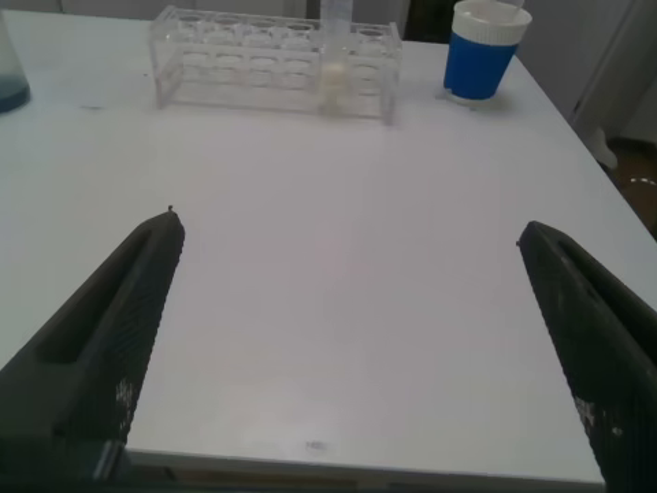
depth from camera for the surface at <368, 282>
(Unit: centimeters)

29.7cm.

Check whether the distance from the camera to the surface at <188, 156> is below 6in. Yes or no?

No.

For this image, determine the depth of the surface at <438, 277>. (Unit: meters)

0.305m.

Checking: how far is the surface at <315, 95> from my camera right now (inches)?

17.9in.

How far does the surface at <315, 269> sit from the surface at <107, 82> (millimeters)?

348mm.

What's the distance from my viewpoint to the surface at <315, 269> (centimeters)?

30.2cm.

